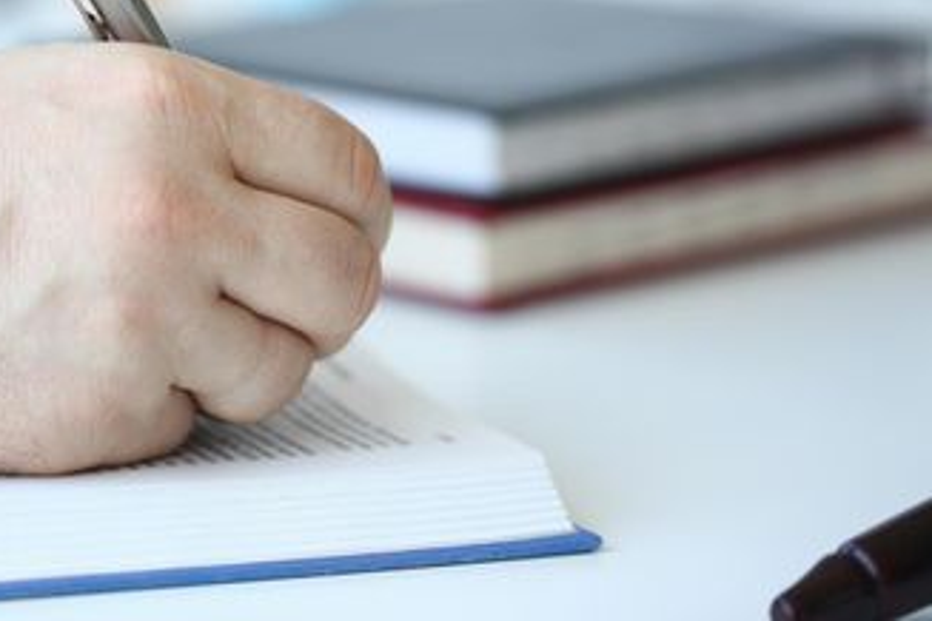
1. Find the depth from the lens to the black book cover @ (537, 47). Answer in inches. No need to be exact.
Somewhere near 36 inches.
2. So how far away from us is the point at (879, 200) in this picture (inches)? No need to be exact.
Its depth is about 37 inches.
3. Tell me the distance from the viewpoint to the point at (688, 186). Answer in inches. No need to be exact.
Somewhere near 35 inches.
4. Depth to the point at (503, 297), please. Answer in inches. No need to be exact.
Roughly 33 inches from the viewpoint.
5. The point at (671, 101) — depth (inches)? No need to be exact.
Depth: 35 inches.
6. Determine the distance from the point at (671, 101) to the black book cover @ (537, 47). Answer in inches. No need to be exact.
Around 2 inches, point to point.
